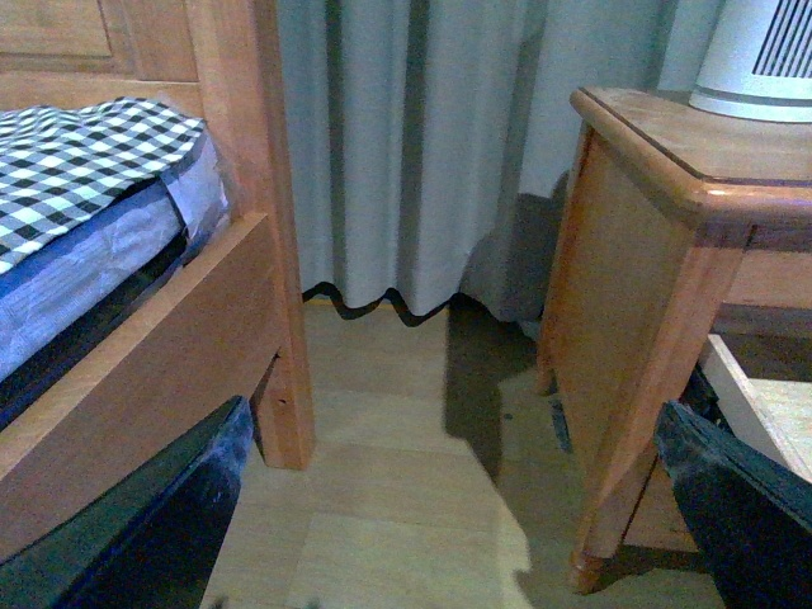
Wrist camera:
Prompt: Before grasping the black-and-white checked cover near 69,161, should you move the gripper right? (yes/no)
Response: No

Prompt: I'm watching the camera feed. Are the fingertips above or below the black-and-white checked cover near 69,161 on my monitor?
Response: In the photo, the fingertips are below the black-and-white checked cover near 69,161.

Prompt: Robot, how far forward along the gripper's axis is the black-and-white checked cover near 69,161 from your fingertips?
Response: The black-and-white checked cover near 69,161: 26.6 cm.

